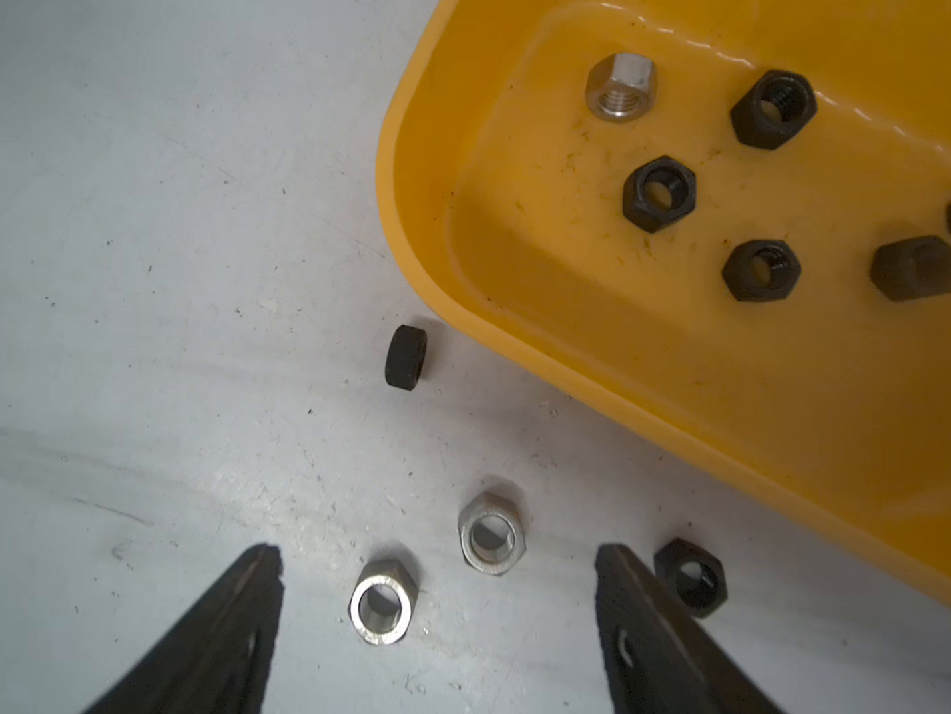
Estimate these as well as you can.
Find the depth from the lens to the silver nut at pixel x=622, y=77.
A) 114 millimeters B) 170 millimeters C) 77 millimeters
B) 170 millimeters
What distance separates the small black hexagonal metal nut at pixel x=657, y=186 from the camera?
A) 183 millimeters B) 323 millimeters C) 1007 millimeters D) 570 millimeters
A) 183 millimeters
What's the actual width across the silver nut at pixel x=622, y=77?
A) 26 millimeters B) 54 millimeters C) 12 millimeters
A) 26 millimeters
